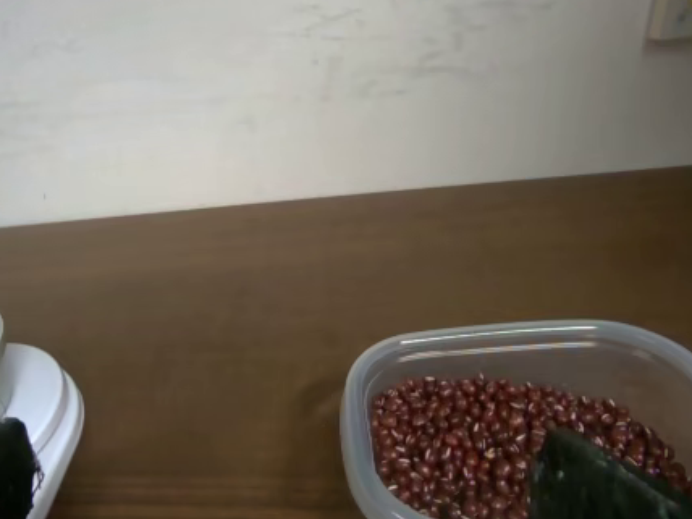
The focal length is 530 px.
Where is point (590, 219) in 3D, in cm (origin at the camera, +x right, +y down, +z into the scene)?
(23.6, -3.9, 53.8)

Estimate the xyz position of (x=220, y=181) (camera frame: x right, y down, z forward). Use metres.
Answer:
(-0.149, -0.092, 0.611)

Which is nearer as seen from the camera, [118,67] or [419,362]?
[419,362]

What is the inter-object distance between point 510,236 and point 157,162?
15.50 inches

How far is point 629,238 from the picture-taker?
50.2cm

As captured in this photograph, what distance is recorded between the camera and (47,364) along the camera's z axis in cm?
32.0

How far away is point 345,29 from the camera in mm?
540

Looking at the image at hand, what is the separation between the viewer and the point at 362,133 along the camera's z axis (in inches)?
23.39

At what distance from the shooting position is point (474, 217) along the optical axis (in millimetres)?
557

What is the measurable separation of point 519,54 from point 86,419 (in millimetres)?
529

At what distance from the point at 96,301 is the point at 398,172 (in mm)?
359

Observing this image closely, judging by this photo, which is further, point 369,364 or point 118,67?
point 118,67

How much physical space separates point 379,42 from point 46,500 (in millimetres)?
494

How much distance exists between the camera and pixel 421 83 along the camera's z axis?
0.572m

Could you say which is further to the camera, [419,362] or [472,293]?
[472,293]

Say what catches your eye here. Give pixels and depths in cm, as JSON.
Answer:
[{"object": "plain pale wall", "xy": [259, 67], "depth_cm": 55.2}]

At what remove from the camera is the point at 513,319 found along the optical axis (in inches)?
16.01

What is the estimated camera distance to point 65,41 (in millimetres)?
524
